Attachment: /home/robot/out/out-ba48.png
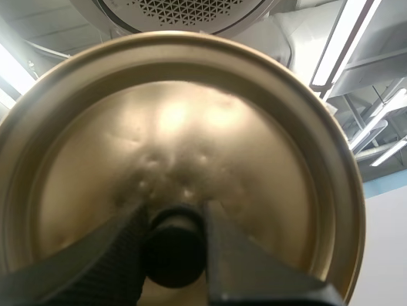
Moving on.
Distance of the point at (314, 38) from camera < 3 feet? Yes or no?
No
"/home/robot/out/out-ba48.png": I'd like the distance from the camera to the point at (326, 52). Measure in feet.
Roughly 6.4 feet.
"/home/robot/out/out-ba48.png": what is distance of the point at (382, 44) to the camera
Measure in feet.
Roughly 7.6 feet from the viewpoint.
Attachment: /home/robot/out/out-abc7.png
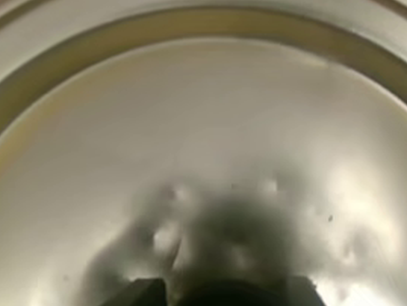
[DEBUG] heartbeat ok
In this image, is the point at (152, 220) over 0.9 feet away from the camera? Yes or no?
No
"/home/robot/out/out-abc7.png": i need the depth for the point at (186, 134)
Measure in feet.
The camera is 0.5 feet from the point at (186, 134).
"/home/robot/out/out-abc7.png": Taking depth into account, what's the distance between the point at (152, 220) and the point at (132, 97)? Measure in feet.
That's roughly 0.1 feet.
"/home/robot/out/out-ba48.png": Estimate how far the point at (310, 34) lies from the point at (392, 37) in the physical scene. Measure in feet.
2.3 feet or so.
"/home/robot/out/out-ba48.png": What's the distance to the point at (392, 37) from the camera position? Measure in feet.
Maybe 7.4 feet.
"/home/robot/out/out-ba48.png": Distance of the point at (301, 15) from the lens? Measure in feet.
Looks like 7.2 feet.
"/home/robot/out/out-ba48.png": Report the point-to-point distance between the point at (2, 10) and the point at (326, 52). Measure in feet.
Best guess: 7.4 feet.
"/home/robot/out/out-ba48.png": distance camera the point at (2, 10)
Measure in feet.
I'd estimate 6.8 feet.
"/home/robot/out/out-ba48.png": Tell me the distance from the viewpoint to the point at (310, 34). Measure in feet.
It's 7.0 feet away.
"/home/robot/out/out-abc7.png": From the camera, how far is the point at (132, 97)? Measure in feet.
It's roughly 0.5 feet from the lens.
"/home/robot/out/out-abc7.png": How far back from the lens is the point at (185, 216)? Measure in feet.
That's 0.5 feet.
